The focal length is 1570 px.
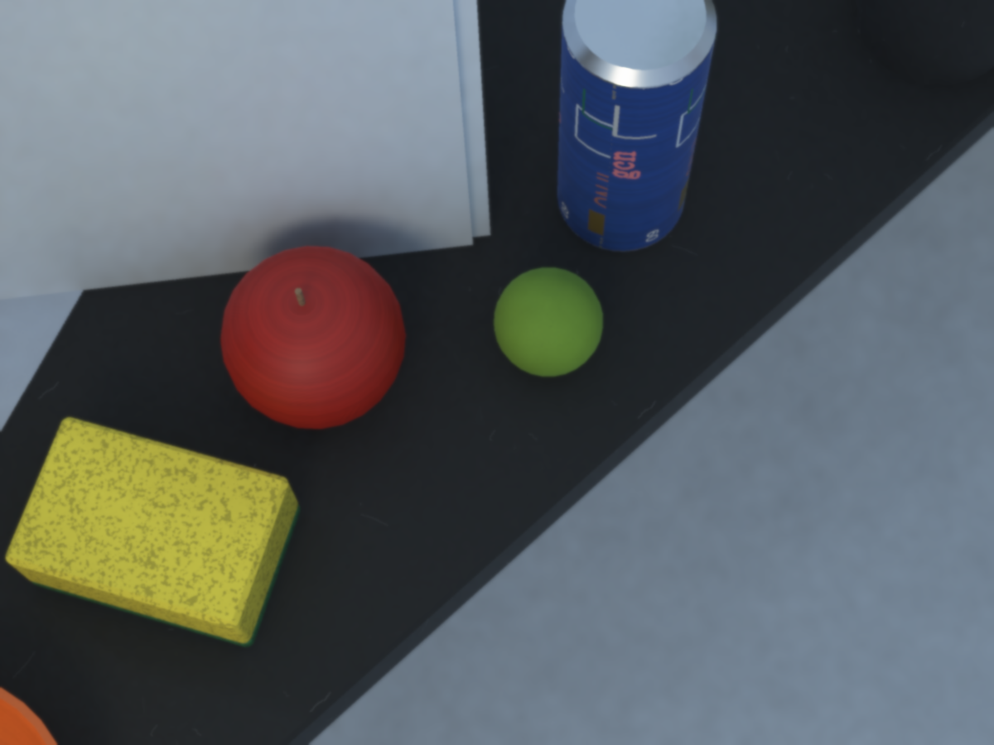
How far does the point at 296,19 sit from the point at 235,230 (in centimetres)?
14.2

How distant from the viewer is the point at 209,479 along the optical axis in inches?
22.92

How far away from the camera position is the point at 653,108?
21.45 inches

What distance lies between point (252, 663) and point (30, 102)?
221mm

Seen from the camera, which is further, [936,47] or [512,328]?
[936,47]

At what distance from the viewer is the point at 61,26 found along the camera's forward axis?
0.484 meters

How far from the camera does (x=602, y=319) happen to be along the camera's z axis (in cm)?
61.6

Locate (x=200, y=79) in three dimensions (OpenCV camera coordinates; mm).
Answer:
(-98, -97, 519)

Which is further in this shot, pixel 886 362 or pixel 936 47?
pixel 886 362

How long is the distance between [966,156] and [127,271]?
3.315ft

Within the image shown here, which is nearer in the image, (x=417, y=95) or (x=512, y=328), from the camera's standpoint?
(x=417, y=95)

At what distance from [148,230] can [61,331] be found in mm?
67

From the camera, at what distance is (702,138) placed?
0.672 meters

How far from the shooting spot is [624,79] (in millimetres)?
531

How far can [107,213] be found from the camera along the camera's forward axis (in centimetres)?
59.5

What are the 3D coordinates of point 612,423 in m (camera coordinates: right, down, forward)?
(0.046, 0.020, 0.625)

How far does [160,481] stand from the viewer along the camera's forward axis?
1.911 feet

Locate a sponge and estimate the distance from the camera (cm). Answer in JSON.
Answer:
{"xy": [156, 531], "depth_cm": 57.5}
